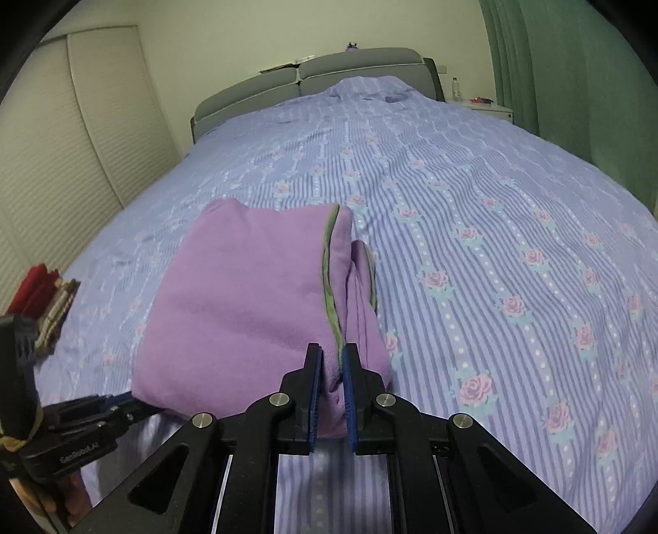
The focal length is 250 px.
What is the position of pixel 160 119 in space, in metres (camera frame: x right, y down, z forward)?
(-1.602, -1.519, 1.582)

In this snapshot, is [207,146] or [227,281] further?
[207,146]

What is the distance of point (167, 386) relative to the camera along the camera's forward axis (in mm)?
120

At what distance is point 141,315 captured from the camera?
0.761 ft

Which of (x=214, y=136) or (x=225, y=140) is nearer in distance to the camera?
(x=225, y=140)

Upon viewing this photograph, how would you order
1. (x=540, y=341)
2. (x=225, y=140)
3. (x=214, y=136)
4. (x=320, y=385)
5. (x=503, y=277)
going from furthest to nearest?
(x=214, y=136), (x=225, y=140), (x=503, y=277), (x=540, y=341), (x=320, y=385)

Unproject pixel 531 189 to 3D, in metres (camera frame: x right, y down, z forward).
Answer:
(0.247, -0.117, 0.229)

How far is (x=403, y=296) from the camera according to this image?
0.178 meters

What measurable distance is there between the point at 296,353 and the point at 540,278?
7.62 inches

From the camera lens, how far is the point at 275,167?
0.433m

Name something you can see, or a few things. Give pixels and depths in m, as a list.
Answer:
- grey headboard [313,78]: 1.296 m
- bottle [455,90]: 1.387 m

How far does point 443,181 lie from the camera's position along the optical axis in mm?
269

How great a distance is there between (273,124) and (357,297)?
4.011 feet

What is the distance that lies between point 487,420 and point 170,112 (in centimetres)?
274.4

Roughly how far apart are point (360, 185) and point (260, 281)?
20.8 cm

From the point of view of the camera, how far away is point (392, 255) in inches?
8.18

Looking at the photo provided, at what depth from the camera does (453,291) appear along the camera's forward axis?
6.75 inches

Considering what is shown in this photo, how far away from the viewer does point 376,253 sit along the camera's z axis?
0.214 m
